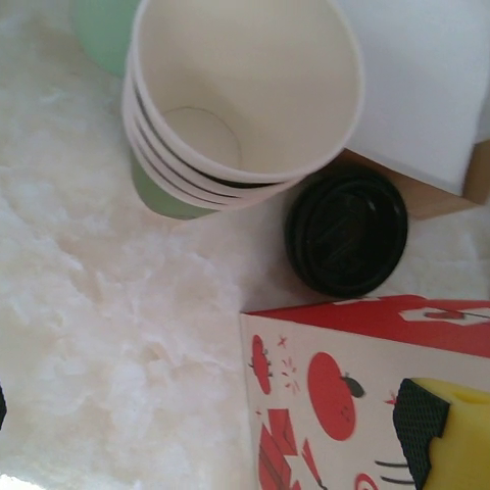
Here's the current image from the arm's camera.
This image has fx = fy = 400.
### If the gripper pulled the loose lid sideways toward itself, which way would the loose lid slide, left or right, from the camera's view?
left

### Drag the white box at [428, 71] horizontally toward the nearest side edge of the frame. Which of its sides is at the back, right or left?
left

